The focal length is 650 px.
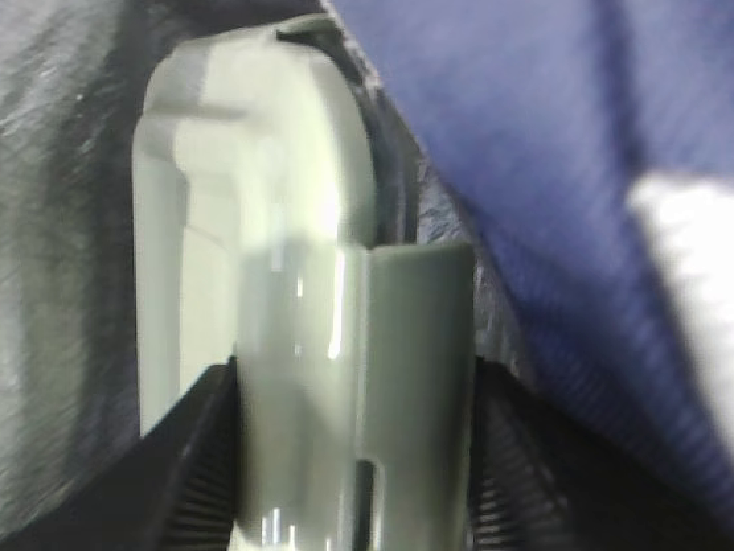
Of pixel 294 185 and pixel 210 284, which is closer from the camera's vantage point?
pixel 294 185

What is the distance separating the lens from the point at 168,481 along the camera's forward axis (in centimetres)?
8.1

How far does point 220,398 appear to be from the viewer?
0.103 m

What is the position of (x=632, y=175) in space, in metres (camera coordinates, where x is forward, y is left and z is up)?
(0.076, -0.031, 0.012)

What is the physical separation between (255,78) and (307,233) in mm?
30

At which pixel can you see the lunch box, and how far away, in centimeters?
(304,408), 9.6 centimeters

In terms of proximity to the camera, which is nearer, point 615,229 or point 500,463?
point 615,229

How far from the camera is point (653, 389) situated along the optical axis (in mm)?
82

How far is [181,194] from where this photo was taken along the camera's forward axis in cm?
13.5

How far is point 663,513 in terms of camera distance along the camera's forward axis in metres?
0.072

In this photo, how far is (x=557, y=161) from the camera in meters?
0.082

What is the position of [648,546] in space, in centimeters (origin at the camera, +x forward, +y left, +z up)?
(6.5, -2.8, -2.7)

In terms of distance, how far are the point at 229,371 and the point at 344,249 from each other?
0.118ft

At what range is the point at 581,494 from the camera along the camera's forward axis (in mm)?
76

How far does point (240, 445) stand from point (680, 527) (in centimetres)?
6.8

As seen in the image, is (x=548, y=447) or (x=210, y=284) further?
(x=210, y=284)

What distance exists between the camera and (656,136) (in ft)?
0.244

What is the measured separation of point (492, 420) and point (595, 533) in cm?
3.5
